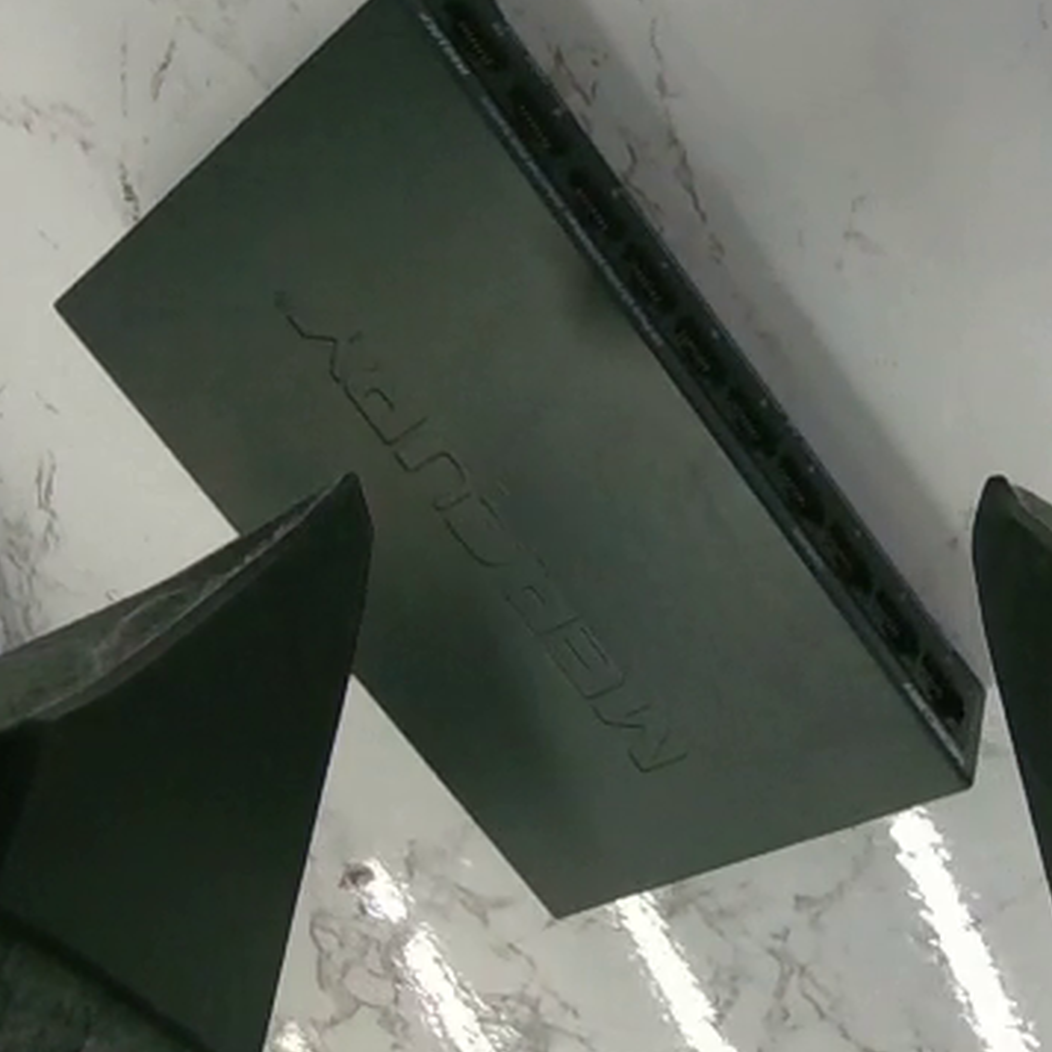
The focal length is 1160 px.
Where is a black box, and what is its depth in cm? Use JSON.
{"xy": [643, 640], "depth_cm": 20.0}
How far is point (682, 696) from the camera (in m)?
0.201
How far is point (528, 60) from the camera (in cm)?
18.9
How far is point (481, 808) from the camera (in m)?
0.230
